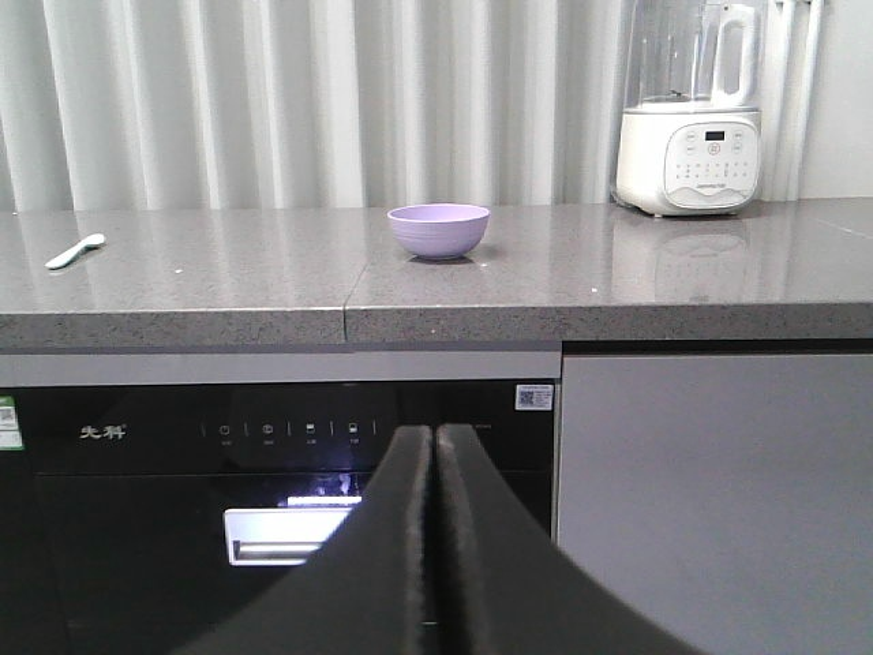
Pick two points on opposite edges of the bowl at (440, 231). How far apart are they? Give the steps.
Actual size ≈ 11.6 cm
Opposite edges: (393, 231), (484, 231)
Size in pixels = 484 - 393 = 91 px
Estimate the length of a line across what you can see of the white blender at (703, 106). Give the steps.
Actual size ≈ 20.9 cm
Opposite edges: (625, 104), (759, 109)
Size in pixels = √((759 - 625)² + (109 - 104)²) = 134 px
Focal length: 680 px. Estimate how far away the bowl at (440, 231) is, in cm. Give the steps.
Depth = focal length · actual size / size in pixels = 680 · 11.6 / 91 = 86.7 cm
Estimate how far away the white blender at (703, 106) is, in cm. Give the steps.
Depth = focal length · actual size / size in pixels = 680 · 20.9 / 134 = 106.1 cm
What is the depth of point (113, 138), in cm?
133.9
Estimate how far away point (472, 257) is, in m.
0.89
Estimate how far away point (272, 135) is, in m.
1.28
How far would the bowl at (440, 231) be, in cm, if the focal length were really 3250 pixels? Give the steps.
Depth = focal length · actual size / size in pixels = 3250 · 11.6 / 91 = 414.3 cm
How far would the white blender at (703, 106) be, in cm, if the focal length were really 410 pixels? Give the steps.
Depth = focal length · actual size / size in pixels = 410 · 20.9 / 134 = 63.9 cm
